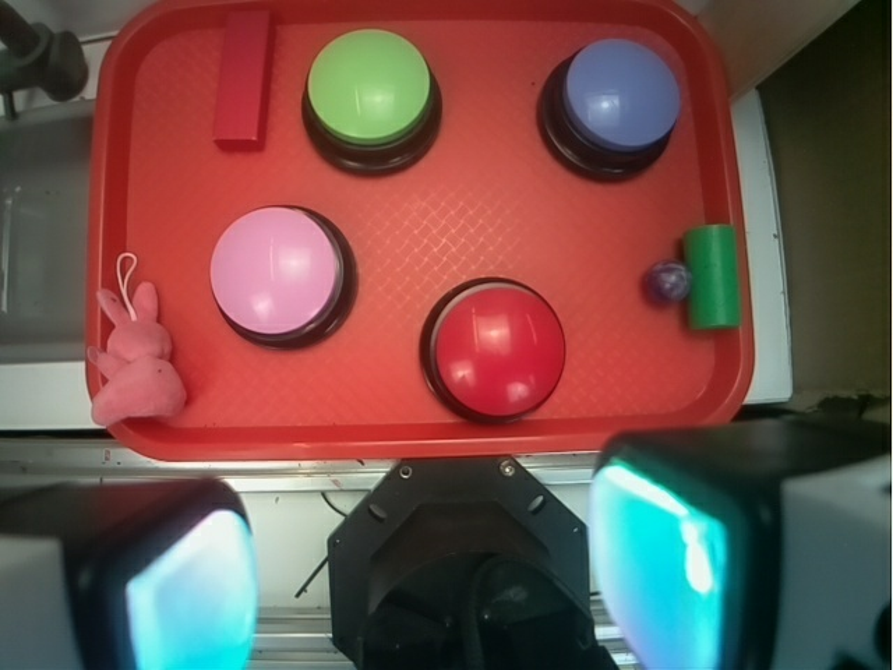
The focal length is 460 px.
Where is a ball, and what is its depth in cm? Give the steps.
Location: (669, 284)
Opposite edges: (643, 283), (689, 283)
Apparent size = 689 - 643 = 46 px
Physical size ≈ 2.6 cm
Distance = focal length × physical size / apparent size = 460 × 2.6 / 46 = 26.0 cm
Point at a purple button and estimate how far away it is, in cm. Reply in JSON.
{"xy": [618, 87], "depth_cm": 26.4}
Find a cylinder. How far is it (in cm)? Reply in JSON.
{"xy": [713, 277], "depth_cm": 26.6}
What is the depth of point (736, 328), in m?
0.279
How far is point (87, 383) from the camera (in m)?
0.270
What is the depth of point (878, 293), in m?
0.230
